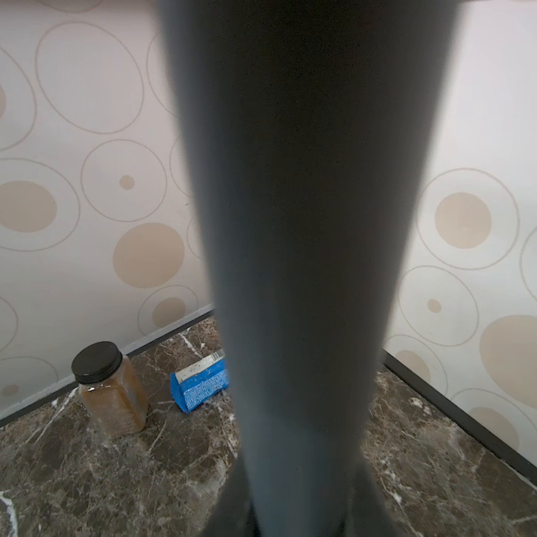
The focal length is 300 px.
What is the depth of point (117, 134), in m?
0.38
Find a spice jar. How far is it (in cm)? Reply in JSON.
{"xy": [111, 388], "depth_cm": 30.7}
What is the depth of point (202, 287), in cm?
56.3
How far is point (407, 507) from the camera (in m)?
0.29
